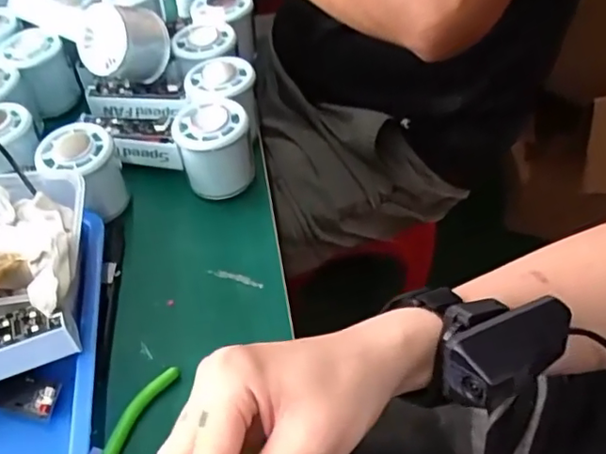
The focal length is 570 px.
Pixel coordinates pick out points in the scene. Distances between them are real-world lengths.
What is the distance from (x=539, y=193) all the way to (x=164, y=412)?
46.69 inches

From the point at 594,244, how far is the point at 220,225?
24.9 cm

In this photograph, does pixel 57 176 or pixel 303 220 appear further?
pixel 303 220

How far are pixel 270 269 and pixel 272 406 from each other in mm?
173

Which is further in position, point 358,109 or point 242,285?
point 358,109

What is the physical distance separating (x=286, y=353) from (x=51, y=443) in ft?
0.527

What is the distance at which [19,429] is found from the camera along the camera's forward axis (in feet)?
1.009

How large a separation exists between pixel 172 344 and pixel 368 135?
15.73 inches

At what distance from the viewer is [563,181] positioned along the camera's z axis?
1334 millimetres

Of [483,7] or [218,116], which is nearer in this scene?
[218,116]

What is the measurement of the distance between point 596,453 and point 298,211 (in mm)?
401

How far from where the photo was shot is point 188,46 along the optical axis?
0.502m

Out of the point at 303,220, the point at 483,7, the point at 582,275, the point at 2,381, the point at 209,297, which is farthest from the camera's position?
the point at 303,220

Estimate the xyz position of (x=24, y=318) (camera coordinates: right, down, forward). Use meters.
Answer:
(-0.161, 0.052, 0.305)

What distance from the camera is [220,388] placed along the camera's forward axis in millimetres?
238

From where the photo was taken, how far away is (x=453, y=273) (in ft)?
4.681

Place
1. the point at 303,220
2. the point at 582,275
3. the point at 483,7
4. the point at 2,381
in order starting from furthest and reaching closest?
the point at 303,220, the point at 483,7, the point at 582,275, the point at 2,381

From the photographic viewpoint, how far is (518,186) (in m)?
1.325

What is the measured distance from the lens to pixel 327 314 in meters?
0.983

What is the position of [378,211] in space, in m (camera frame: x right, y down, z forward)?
(0.089, -0.016, 0.723)

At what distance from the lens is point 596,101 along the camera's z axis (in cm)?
116.9

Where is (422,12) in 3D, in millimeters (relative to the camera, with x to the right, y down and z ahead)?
(86, -160, 471)

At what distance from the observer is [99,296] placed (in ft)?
1.209
